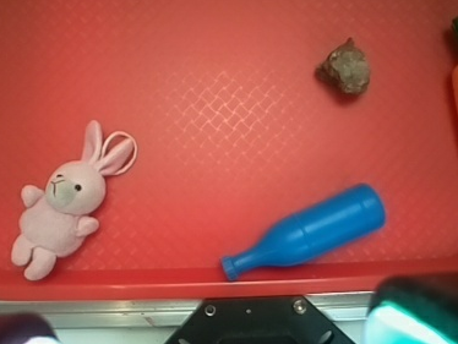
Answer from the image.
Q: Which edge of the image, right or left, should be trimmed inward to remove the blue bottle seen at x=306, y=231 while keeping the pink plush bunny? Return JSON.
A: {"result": "right"}
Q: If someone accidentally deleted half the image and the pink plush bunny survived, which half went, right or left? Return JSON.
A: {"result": "right"}
